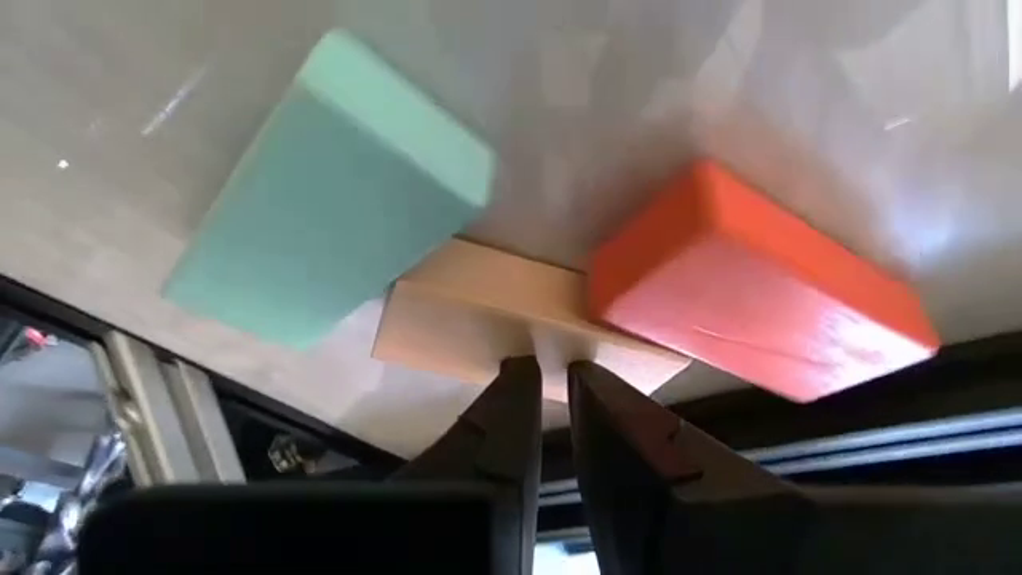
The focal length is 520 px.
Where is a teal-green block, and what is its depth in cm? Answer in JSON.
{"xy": [328, 190], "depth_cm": 7.3}
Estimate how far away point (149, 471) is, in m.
0.145
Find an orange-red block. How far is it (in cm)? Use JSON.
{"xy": [759, 288], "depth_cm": 8.2}
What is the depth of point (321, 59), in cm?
6.5
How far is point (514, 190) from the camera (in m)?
0.092
